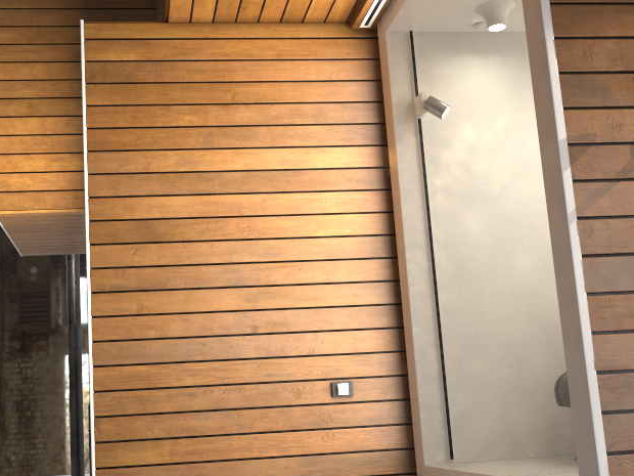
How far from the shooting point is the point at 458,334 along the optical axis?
5.04m

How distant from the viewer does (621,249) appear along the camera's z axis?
3.26 meters

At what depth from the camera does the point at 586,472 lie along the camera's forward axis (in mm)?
3160

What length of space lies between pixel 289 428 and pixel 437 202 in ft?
4.94

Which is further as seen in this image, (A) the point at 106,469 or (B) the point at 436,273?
(B) the point at 436,273

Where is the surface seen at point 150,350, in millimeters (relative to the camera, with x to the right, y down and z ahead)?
(-903, 612, 4867)

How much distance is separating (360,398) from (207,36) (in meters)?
2.27

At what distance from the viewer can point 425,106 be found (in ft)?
16.6

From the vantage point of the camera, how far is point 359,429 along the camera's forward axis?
501 centimetres

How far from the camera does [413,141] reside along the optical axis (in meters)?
5.22

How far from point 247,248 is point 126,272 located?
694 mm

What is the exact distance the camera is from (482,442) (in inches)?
195

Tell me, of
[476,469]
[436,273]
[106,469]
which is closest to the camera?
[476,469]

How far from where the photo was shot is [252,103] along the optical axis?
528 cm

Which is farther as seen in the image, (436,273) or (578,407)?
(436,273)

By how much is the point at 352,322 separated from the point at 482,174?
3.70 feet

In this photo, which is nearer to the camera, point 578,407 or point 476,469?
point 578,407

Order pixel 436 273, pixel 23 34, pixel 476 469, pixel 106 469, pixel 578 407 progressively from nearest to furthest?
pixel 578 407 < pixel 476 469 < pixel 106 469 < pixel 436 273 < pixel 23 34

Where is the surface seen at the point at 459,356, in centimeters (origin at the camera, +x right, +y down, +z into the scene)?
(77, 65, 502)

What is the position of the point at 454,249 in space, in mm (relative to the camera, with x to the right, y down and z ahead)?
(763, 64, 5134)

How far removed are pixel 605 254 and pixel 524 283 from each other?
76.2 inches

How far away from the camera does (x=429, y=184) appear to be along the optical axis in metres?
5.18

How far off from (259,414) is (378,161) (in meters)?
1.62
